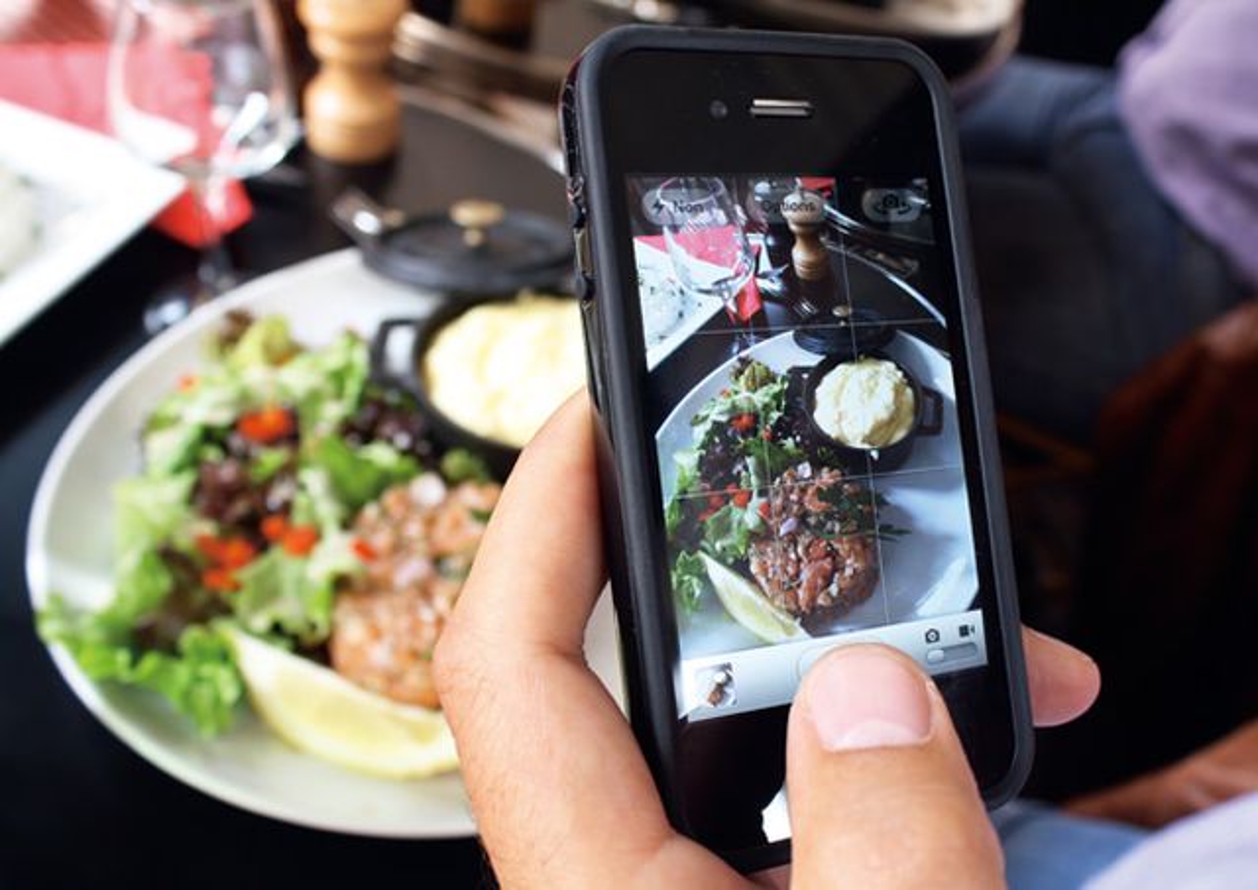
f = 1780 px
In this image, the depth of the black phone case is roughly twenty-four centimetres.
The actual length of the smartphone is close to twelve centimetres.
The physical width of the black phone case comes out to five centimetres.
